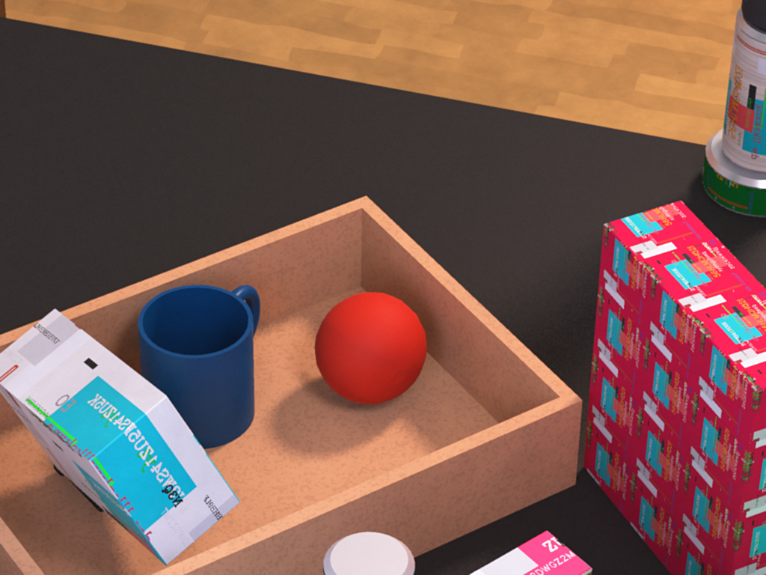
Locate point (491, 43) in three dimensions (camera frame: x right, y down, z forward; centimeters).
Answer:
(14.2, -31.9, 350.8)

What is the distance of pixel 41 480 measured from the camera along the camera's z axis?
1.791m

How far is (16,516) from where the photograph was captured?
1.763 m

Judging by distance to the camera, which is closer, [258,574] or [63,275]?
[258,574]

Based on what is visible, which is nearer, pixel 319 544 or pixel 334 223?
pixel 319 544

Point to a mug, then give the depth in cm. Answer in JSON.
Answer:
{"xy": [205, 379], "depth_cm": 177.8}

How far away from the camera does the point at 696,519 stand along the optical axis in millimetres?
1679

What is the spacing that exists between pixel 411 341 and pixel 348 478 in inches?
4.02

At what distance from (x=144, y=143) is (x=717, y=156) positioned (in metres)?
0.443

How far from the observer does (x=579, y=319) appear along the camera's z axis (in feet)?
6.347

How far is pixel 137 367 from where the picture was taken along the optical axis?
1871mm

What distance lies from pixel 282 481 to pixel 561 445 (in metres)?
0.188

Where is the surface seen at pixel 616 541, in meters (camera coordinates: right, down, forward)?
(0.153, 0.166, 1.758)

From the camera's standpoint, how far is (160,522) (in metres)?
1.641

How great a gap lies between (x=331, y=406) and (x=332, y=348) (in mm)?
57

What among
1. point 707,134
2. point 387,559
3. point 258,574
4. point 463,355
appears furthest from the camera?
point 707,134

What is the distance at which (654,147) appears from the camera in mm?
2099

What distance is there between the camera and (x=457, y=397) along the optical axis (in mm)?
1862
